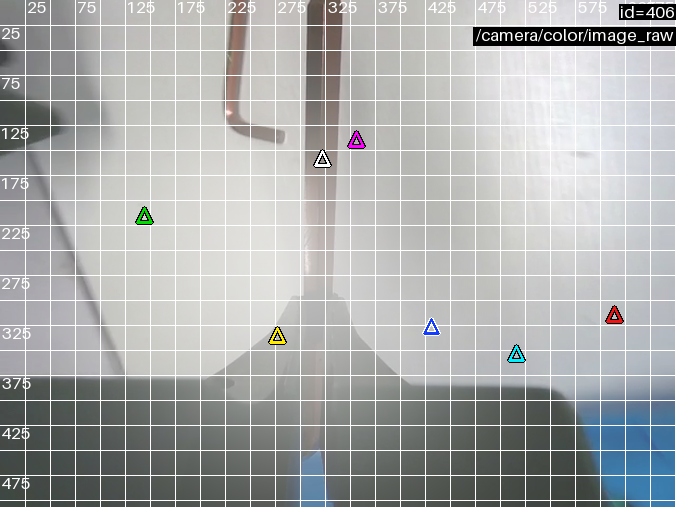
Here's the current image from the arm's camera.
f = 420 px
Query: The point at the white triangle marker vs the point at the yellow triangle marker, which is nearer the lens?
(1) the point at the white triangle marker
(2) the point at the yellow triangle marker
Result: 2
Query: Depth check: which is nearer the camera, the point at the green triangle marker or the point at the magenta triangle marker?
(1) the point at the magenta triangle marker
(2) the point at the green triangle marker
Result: 1
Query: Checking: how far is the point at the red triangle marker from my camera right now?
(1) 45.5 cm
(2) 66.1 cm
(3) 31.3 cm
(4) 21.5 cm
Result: 4
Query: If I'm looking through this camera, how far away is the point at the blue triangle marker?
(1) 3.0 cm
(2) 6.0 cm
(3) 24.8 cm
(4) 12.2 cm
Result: 3
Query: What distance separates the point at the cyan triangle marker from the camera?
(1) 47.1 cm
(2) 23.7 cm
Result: 2
